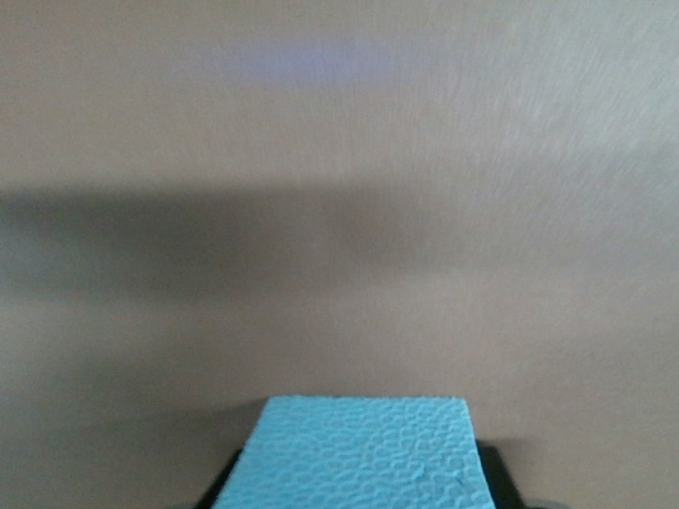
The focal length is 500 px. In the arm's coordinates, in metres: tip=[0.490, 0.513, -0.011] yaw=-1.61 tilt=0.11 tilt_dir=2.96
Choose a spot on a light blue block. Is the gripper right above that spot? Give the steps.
Light blue block: pixel (351, 492)
Where the gripper would land: (368, 464)
Gap right in the image ≈ 0.001 m
Gap up in the image ≈ 0.027 m (measured in the arm's xy plane; from this camera angle, the point appears below the landing spot)
Image right, in the arm's axes = (cos(yaw), sin(yaw)) = (cos(-1.61), sin(-1.61)) = (-0.039, -0.999)
Image up, in the arm's axes = (-sin(yaw), cos(yaw)) = (0.999, -0.039)
Move = gap right · image right + gap up · image up = 0.001 · (-0.039, -0.999) + 0.027 · (0.999, -0.039) = (0.027, -0.002) m
New position = tip + move = (0.490, 0.513) + (0.027, -0.002) = (0.517, 0.511) m
Distance to move = √(0.027² + (-0.002)²) = 0.027 m
Lined up (within 0.02 m)? 0.027 ≥ 0.02, so no
